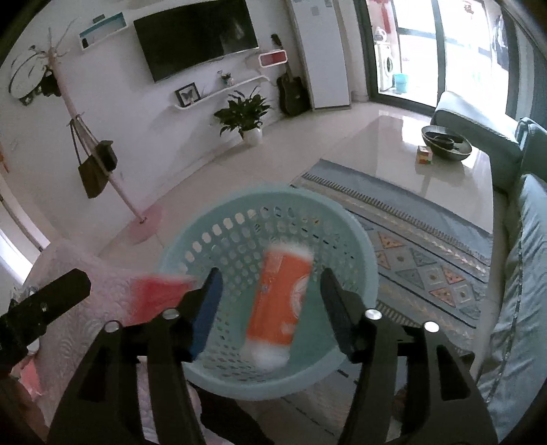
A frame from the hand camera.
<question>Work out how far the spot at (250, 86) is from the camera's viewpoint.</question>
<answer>1.74 m.</answer>
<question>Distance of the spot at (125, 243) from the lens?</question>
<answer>1.34 m.</answer>
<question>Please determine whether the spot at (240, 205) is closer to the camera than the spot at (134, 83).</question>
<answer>Yep.</answer>
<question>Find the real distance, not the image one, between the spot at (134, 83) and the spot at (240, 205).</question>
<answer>1.60 m.</answer>
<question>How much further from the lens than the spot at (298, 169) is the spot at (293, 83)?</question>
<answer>0.56 m.</answer>
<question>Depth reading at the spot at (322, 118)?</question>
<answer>2.01 m.</answer>
